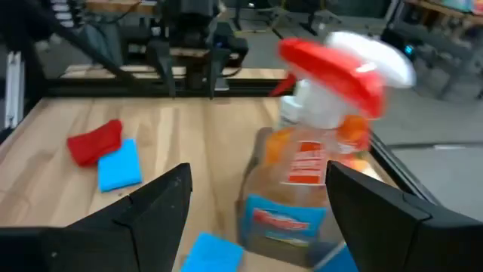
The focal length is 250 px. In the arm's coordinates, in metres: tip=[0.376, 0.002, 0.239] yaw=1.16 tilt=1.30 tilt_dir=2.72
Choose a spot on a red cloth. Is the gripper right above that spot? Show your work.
Red cloth: at (91, 144)
Where the gripper would land: below the image
Gap right in the image ≈ -0.271 m
Gap up in the image ≈ 0.272 m
Image right, in the arm's axes = (cos(yaw), sin(yaw)) = (cos(1.16), sin(1.16)) = (0.399, 0.917)
Image up, in the arm's axes = (-sin(yaw), cos(yaw)) = (-0.917, 0.399)
Move = gap right × image right + gap up × image up = -0.271 × (0.399, 0.917) + 0.272 × (-0.917, 0.399) = (-0.358, -0.140) m
Goal = tip + move = (0.376, 0.002) + (-0.358, -0.140) = (0.018, -0.138) m
Distance to move = √((-0.358)² + (-0.140)²) = 0.384 m
Lined up (within 0.02 m)? 0.384 ≥ 0.02, so no
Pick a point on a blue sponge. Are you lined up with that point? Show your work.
Blue sponge: at (119, 168)
Where the gripper would land: below the image
Gap right in the image ≈ -0.201 m
Gap up in the image ≈ 0.219 m
Image right, in the arm's axes = (cos(yaw), sin(yaw)) = (cos(1.16), sin(1.16)) = (0.399, 0.917)
Image up, in the arm's axes = (-sin(yaw), cos(yaw)) = (-0.917, 0.399)
Move = gap right × image right + gap up × image up = -0.201 × (0.399, 0.917) + 0.219 × (-0.917, 0.399) = (-0.281, -0.097) m
Goal = tip + move = (0.376, 0.002) + (-0.281, -0.097) = (0.095, -0.095) m
Distance to move = √((-0.281)² + (-0.097)²) = 0.297 m
Lined up (within 0.02 m)? 0.297 ≥ 0.02, so no
